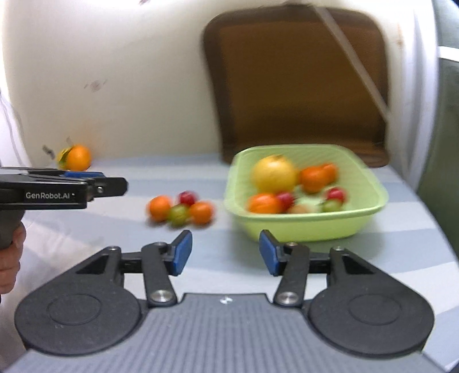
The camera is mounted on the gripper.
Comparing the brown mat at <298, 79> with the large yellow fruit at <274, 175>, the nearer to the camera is the large yellow fruit.
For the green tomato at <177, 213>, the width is 2.6 cm.
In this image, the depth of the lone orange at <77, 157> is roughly 45.0 cm.
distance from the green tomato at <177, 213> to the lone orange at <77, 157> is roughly 39.6 cm
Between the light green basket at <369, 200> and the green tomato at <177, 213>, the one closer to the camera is the light green basket.
